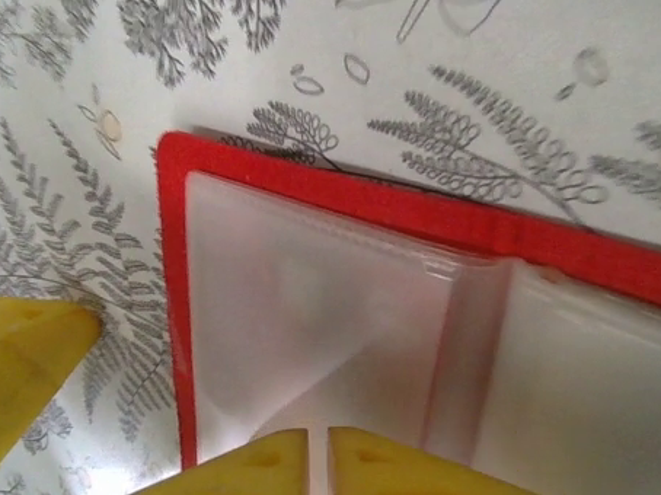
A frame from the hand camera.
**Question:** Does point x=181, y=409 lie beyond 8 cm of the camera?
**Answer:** Yes.

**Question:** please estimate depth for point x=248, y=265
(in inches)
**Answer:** I'd say 4.3 in.

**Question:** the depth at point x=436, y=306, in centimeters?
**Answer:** It's 8.6 cm away.

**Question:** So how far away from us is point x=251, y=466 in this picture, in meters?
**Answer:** Roughly 0.076 m.

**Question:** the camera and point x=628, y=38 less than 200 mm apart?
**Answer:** Yes.

